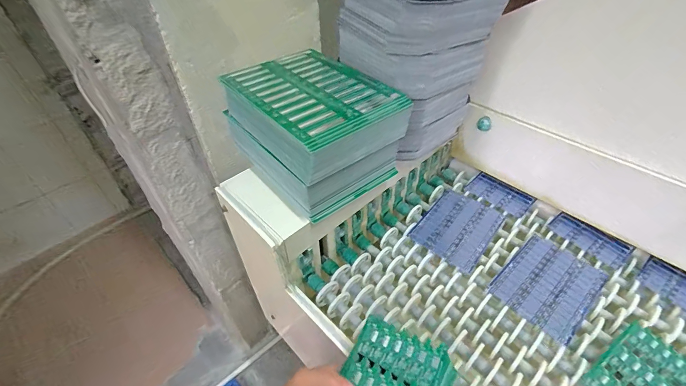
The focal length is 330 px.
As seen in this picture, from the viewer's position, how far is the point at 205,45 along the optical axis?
0.609 meters

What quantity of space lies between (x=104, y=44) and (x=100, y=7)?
5.4 cm

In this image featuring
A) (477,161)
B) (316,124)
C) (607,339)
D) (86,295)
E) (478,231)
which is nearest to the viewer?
(316,124)

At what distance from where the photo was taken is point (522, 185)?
606mm

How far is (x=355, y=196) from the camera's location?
1.520 ft

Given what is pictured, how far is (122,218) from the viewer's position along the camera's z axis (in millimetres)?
2037

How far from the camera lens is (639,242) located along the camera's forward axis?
501 mm

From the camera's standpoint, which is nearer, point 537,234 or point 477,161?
point 537,234

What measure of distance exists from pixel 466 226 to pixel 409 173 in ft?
0.427

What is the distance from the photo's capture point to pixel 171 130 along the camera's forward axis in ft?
2.238

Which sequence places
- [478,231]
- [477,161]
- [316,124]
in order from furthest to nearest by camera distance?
[477,161], [478,231], [316,124]

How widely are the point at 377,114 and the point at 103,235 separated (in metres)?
2.191

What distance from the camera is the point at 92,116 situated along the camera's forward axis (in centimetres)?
180.9

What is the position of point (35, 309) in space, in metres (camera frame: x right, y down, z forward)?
(-1.567, 0.592, 1.682)

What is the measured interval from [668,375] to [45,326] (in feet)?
7.564

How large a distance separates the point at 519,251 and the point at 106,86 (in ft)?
2.393

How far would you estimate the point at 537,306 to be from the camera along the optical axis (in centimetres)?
44.0

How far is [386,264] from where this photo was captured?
1.698ft

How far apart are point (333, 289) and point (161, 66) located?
1.652ft

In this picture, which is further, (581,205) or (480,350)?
(581,205)

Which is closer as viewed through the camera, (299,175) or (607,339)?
(299,175)

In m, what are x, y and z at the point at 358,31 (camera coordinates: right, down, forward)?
(0.021, -0.220, 0.449)

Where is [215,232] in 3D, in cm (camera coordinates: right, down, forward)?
(-34.7, 10.6, 89.5)
